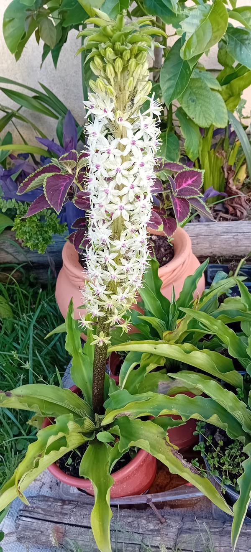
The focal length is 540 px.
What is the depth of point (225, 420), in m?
0.951
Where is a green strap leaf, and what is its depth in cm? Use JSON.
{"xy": [172, 407], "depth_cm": 92.4}
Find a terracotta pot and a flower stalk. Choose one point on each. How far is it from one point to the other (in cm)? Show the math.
Terracotta pot: pixel (166, 273), depth ≈ 118.4 cm
Flower stalk: pixel (119, 177), depth ≈ 69.3 cm
Offset in the image plane ≈ 15.5 cm
Depth offset = 118.4 - 69.3 = 49.1 cm
Total distance = √(offset in the image plane² + depth offset²) = √(15.5² + 49.1²) = 51.5 cm
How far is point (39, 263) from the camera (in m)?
1.659
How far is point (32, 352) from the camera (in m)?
1.403
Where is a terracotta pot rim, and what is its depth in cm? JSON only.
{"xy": [87, 481], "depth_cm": 95.1}
